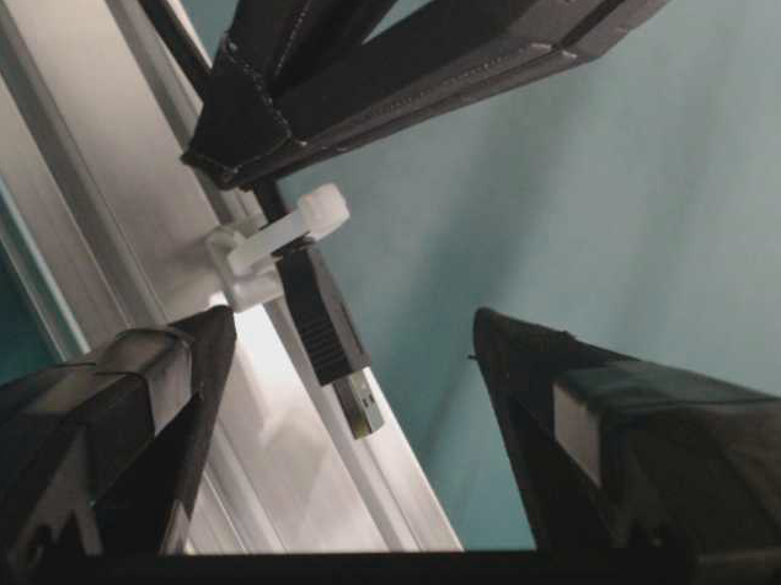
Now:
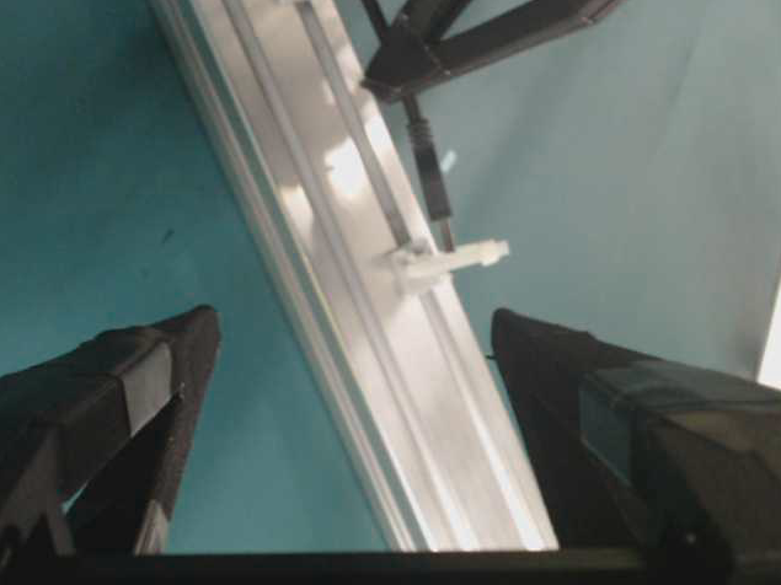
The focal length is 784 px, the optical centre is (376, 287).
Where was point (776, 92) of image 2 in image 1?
out of view
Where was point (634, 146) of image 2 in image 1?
[768, 340]
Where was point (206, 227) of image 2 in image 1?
out of view
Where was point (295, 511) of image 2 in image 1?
out of view
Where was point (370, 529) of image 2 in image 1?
out of view
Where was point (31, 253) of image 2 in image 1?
out of view
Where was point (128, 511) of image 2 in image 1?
on the gripper
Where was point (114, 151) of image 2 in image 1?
out of view
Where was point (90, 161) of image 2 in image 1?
out of view
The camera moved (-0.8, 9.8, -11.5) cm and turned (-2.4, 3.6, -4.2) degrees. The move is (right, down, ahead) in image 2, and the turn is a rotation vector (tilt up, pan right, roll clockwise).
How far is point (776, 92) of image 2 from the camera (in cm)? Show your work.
In image 1: out of view, so can't triangulate
Depth by eye ≈ 54.1 cm
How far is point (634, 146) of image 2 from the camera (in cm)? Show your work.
In image 1: (768, 340)
Lens distortion: small
With the camera's turn undone = (768, 340) rotated by (2.4, -3.6, 4.2) degrees = (704, 332)
Shift in y = 332 − 146 = 186 px
Pixels from centre = 332 − 287 = 45 px
Depth = (focal length × move down − pixels from centre × move ahead) ÷ shift = (784 × 9.8 − 45 × (-11.5)) ÷ 186 = (7683.2 − (-517.5)) ÷ 186 = 8200.7 ÷ 186 = 44.1 cm
